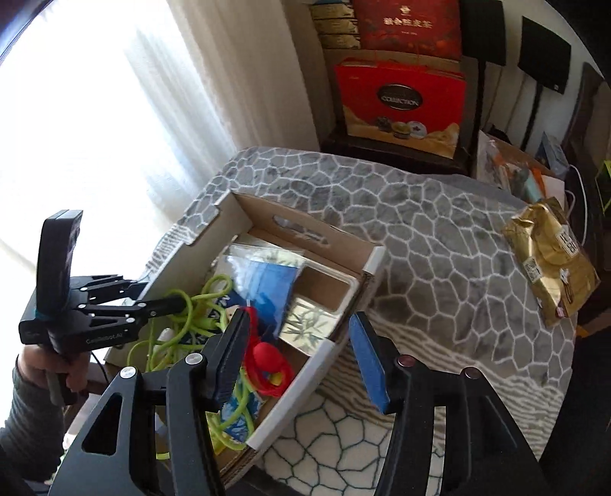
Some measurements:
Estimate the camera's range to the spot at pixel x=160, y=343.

That's 8.1 in.

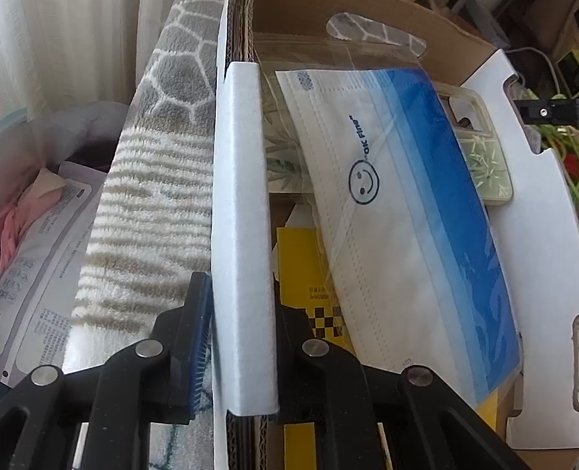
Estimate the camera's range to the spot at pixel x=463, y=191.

That's 5.9 in.

